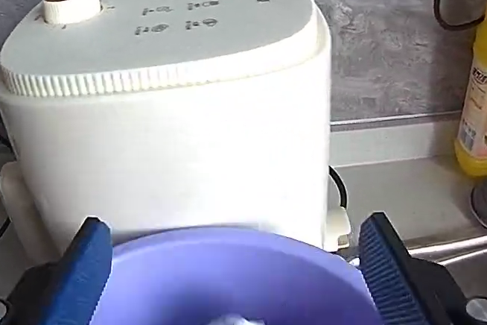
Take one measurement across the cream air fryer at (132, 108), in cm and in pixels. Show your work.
True span ≈ 17.7 cm
Opposite edges: (1, 112), (329, 102)
Span in the image = √((329 - 1)² + (112 - 102)²) = 328 px
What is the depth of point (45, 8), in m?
0.267
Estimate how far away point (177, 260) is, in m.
0.232
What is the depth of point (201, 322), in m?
0.257
